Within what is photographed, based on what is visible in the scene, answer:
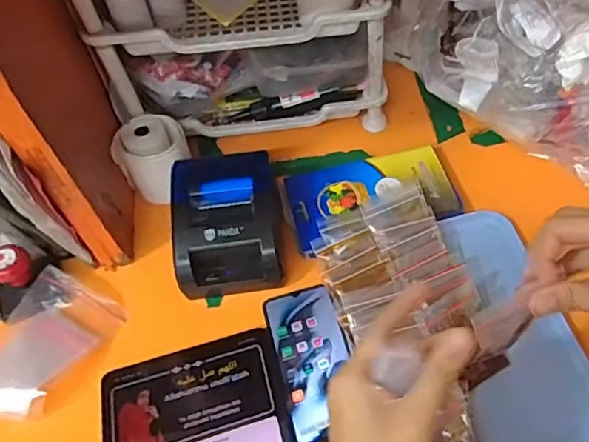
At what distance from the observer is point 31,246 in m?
0.652

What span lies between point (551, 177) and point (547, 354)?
238 millimetres

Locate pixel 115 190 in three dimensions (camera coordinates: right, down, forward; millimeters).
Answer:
(-196, -34, 660)

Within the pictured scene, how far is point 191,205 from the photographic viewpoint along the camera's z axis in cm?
61.8

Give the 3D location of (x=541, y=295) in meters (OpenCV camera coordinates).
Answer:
(0.157, 0.048, 0.335)

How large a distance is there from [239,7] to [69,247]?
323 mm

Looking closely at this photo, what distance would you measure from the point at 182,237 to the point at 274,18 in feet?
0.918

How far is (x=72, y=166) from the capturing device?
0.554 m

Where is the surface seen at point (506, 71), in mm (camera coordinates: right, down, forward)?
(229, -162, 573)

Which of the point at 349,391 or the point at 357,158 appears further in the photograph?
the point at 357,158

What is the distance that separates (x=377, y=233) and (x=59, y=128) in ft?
1.068

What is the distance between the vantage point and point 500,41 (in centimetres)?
54.2

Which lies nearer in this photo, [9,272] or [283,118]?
[9,272]

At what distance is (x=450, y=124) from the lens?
0.741 m

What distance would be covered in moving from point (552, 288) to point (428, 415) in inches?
4.44

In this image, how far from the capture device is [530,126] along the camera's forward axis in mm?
621

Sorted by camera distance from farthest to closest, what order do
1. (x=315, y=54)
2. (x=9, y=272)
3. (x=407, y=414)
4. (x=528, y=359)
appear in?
(x=315, y=54)
(x=9, y=272)
(x=528, y=359)
(x=407, y=414)

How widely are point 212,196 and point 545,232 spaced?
1.241 feet

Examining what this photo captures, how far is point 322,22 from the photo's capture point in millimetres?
608

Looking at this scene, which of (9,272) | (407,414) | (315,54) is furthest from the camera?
(315,54)

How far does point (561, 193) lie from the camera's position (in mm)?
644

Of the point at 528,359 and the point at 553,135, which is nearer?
the point at 528,359

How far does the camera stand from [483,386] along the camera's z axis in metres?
0.527
